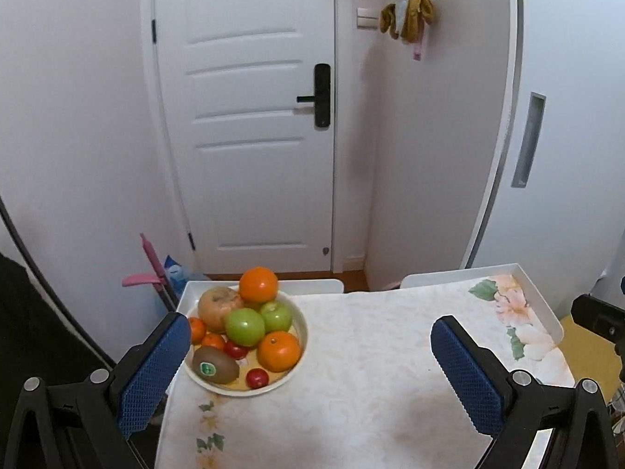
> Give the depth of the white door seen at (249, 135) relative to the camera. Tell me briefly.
Close to 45.4 inches.
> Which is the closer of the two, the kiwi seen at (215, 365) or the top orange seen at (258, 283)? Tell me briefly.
The kiwi is closest.
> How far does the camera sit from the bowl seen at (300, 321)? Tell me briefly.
About 16.4 inches from the camera.
